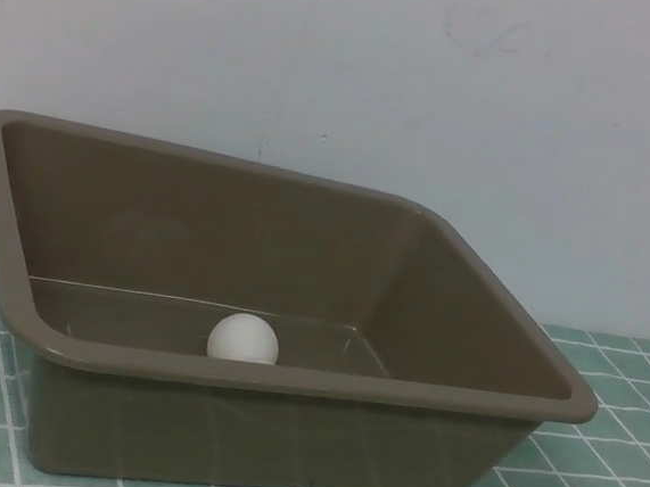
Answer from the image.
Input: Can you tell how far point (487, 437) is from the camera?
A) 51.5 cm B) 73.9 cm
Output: A)
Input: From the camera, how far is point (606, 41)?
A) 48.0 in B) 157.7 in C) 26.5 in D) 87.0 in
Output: C)
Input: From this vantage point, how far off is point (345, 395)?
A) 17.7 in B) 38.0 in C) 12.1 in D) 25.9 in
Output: A)
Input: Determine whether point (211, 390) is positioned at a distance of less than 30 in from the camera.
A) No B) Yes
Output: B)
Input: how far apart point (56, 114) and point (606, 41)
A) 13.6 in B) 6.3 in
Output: A)
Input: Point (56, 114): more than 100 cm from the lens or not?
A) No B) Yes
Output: A)
